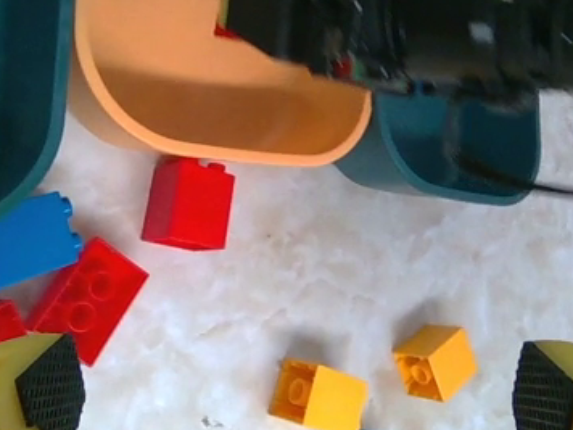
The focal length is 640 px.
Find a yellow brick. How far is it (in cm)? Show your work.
Position in the image: (435, 361)
Edge pixels: (422, 328), (450, 397)
Size in the image = √((450 − 422)² + (397 − 328)²) = 74 px
Physical size ≈ 4.7 cm
Distance from the camera = focal length × physical size / size in the image = 640 × 4.7 / 74 = 40.6 cm
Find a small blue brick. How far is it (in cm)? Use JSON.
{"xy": [31, 243], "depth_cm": 26.0}
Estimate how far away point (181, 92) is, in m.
0.35
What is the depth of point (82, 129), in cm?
31.3
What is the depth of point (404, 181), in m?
0.36
